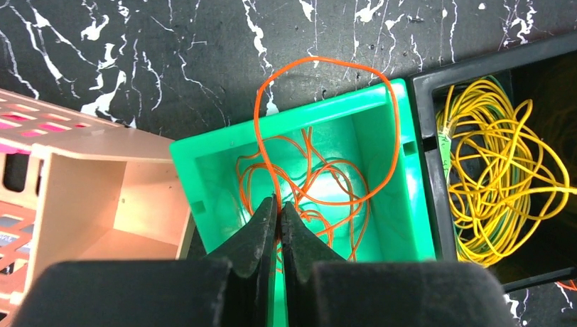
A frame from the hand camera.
The distance between the lens and the point at (480, 259) is 8.7 inches.
Comparing the point at (89, 298) with the point at (537, 264), the object at greater depth is the point at (537, 264).
The camera is separated from the point at (250, 259) by 3.0 inches.
In camera coordinates, the point at (207, 119) has a depth of 8.8 inches.
A straight line from the point at (537, 264) to the point at (463, 77) would be 6.6 inches long.
